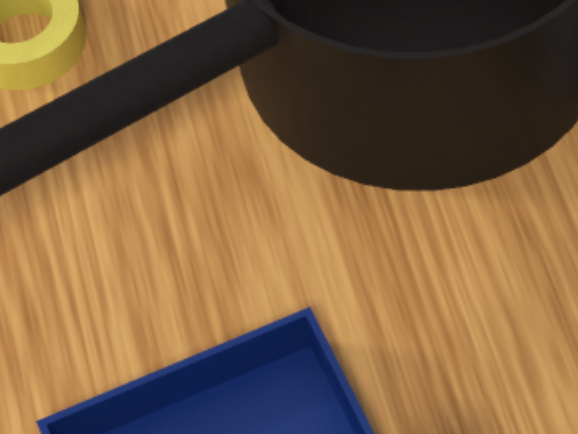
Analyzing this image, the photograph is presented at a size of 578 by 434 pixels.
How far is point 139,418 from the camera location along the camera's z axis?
0.743 meters

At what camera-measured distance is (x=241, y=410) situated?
0.741 meters

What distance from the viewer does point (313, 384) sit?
2.443 ft

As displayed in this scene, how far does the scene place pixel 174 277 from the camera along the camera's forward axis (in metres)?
0.781

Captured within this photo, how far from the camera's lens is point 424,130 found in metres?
0.754
